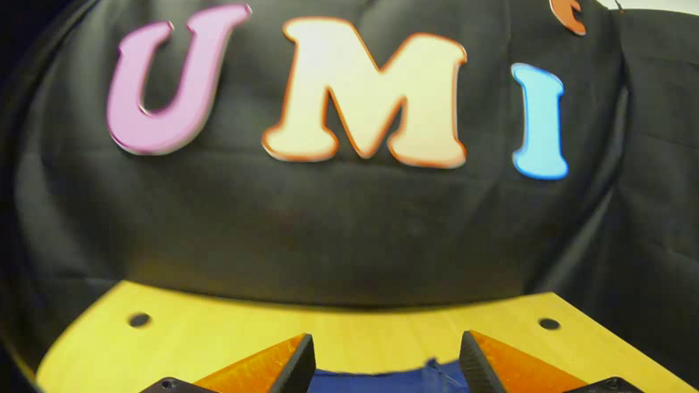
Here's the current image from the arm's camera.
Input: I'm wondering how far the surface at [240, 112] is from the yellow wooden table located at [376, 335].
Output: 496 millimetres
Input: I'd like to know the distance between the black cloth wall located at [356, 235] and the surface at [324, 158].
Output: 161 millimetres
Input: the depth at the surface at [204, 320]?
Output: 455 millimetres
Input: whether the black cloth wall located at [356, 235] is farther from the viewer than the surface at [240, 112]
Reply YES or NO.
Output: YES
